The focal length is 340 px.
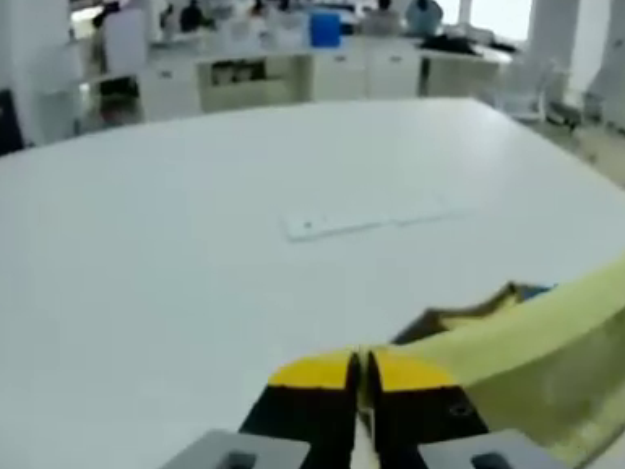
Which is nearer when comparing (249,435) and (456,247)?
(249,435)

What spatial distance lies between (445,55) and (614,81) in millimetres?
2931

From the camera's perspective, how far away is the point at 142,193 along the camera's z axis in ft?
1.84

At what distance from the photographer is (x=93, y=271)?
404 millimetres

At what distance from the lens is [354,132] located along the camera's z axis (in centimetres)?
76.7

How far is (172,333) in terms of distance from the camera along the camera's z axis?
0.33 m

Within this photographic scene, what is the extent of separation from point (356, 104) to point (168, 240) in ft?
2.33

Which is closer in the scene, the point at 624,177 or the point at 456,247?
the point at 456,247

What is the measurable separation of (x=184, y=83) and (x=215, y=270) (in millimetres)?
1958

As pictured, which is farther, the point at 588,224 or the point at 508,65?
the point at 508,65

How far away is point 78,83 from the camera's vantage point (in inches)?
69.38

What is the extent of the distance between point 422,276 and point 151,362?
1.033ft

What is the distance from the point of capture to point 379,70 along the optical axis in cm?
217.2

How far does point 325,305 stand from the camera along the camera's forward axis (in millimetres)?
363

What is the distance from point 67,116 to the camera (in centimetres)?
204.2

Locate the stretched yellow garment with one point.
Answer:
(565,336)

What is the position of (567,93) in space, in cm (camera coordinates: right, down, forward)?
(278.4, -153.2, 280.6)

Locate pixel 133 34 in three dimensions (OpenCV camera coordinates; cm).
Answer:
(-118.3, -120.8, 170.5)
